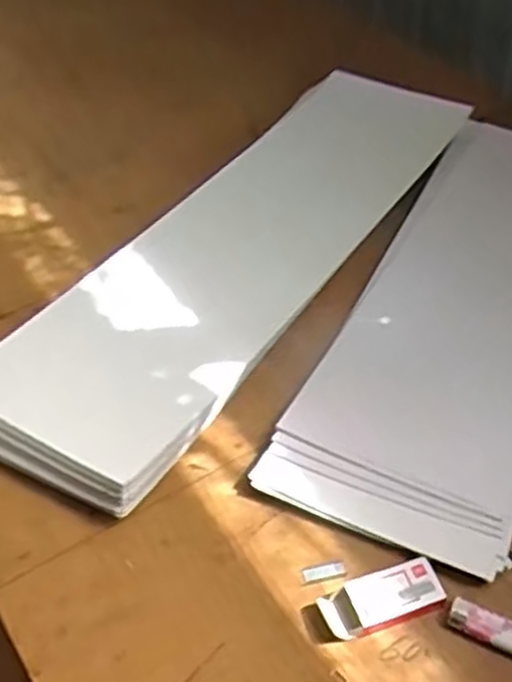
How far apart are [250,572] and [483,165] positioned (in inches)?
25.03

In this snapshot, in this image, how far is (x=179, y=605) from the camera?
568mm

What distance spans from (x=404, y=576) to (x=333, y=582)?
0.183ft

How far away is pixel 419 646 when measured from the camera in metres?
0.534

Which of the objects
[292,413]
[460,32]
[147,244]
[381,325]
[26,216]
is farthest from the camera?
[460,32]

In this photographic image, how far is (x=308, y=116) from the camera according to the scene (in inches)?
38.92

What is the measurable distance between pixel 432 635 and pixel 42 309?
0.494m

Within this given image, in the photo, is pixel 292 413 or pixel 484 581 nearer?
pixel 484 581

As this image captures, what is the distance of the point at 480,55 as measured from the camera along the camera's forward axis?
1.240 metres

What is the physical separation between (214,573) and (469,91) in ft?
3.317

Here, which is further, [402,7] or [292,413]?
[402,7]

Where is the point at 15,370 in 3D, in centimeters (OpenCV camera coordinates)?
(-22.9, 2.9, 73.5)

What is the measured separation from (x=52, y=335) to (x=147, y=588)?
0.286m

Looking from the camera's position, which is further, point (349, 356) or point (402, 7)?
point (402, 7)

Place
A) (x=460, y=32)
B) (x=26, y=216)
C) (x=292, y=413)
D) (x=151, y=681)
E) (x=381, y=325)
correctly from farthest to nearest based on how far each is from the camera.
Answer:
1. (x=460, y=32)
2. (x=26, y=216)
3. (x=381, y=325)
4. (x=292, y=413)
5. (x=151, y=681)

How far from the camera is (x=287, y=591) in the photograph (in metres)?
0.571

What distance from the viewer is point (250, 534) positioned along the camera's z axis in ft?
2.003

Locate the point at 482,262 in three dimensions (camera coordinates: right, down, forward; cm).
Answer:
(25.9, -9.0, 85.3)

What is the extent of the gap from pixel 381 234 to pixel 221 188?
19.6 cm

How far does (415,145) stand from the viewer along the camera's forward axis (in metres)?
0.947

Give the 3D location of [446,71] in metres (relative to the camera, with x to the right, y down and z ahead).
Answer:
(0.326, -0.460, 1.302)

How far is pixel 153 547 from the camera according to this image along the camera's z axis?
1.984 feet

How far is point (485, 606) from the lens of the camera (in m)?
0.548
